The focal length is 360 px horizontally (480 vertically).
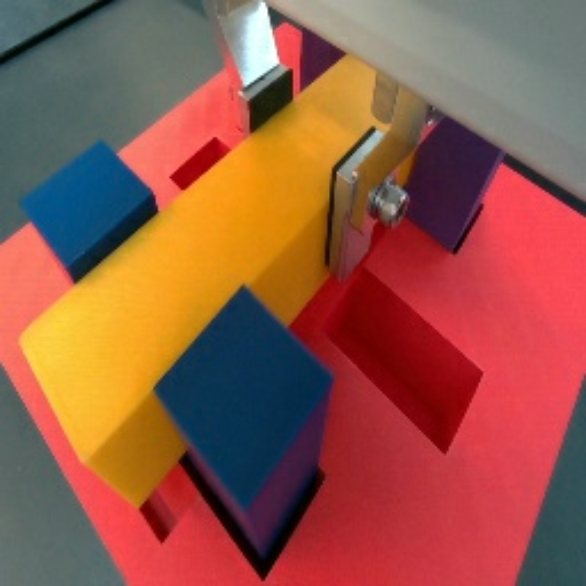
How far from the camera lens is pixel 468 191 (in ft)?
0.498

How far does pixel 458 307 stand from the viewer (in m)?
0.161

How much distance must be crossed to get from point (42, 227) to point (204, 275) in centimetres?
4.8

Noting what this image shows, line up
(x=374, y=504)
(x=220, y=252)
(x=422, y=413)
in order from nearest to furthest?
1. (x=220, y=252)
2. (x=374, y=504)
3. (x=422, y=413)

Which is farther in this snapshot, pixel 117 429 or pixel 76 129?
pixel 76 129

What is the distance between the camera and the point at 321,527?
0.123 metres

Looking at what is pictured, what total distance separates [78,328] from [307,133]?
88mm

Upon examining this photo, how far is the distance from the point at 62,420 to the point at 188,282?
0.039 metres

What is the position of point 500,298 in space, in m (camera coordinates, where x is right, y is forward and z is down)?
(0.099, 0.164, 0.002)

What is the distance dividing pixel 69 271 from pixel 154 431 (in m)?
0.041

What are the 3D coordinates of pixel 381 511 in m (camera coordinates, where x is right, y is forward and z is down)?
(0.033, 0.125, 0.058)

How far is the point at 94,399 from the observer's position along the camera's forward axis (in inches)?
3.35

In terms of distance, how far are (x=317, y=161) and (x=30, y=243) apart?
14.3 cm

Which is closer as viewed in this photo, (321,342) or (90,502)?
(90,502)

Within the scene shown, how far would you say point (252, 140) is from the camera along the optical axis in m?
0.128

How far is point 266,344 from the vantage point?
0.294 ft

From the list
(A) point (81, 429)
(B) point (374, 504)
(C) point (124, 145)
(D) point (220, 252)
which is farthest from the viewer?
(C) point (124, 145)

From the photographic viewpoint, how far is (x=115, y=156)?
115 millimetres

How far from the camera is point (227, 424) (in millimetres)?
81

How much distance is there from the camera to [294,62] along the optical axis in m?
0.225

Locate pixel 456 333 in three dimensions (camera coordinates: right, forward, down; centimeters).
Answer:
(7.5, 15.6, 1.3)

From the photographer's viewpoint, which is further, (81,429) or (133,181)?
(133,181)

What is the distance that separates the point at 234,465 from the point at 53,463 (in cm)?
15.6
